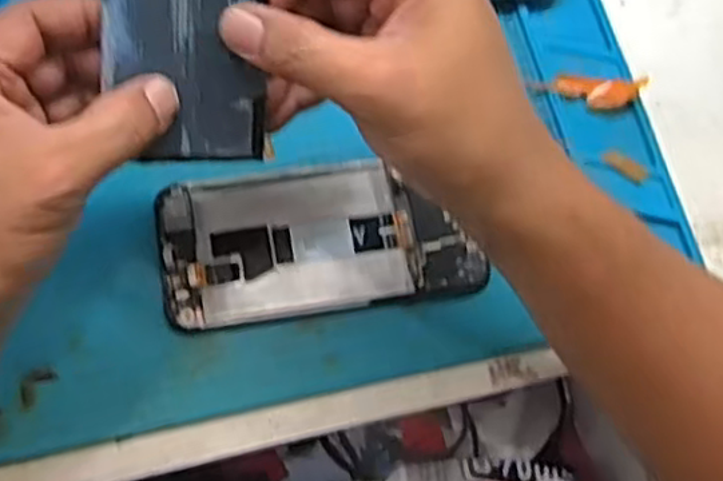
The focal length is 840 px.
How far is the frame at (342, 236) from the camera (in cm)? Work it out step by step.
Opposite edges: (162, 303), (485, 256)
True span ≈ 17.2 cm
Span in the image = √((485 − 162)² + (303 − 256)²) = 326 px
Distance from the camera = focal length × true span ÷ span in the image = 840 × 17.2 ÷ 326 = 44.3 cm
